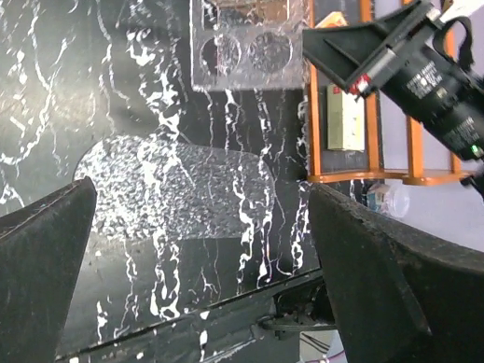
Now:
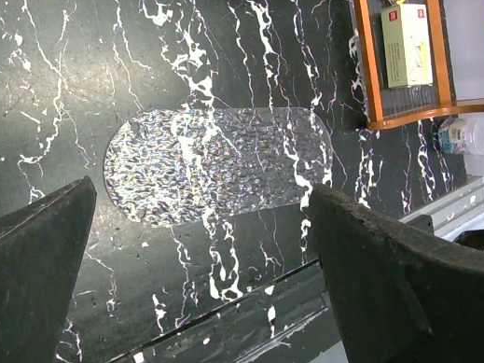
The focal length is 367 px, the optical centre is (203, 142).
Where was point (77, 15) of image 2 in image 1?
[74, 45]
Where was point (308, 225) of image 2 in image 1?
[246, 259]
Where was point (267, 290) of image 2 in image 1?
[202, 315]
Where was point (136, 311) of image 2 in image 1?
[79, 315]
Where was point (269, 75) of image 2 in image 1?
[229, 122]
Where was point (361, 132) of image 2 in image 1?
[301, 183]
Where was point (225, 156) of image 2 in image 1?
[181, 185]
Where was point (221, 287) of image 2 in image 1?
[161, 305]
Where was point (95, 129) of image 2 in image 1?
[72, 143]
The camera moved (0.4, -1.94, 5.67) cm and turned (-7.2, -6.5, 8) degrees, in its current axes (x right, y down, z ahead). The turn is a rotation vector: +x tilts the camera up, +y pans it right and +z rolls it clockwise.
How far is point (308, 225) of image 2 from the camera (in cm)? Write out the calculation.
Same point in image 1: (246, 259)
Lens distortion: small
With the camera's turn undone = (246, 259) rotated by (7.2, 6.5, -8) degrees = (300, 202)
Parallax in y = 202 - 225 = -23 px
Pixels from centre = 202 - 142 = 60 px
Depth = (focal length · move down - pixels from centre · move ahead) / parallax = (367 · (-1.94) - 60 · 5.67) / (-23) = (-711.98 - 340.2) / (-23) = -1052.18 / (-23) = 45.7 cm
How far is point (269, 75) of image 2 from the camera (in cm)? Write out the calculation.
Same point in image 1: (229, 122)
Lens distortion: small
With the camera's turn undone = (229, 122) rotated by (7.2, 6.5, -8) degrees = (266, 68)
Parallax in y = 68 - 75 = -7 px, too small to triangulate
Depth ≈ 43.3 cm
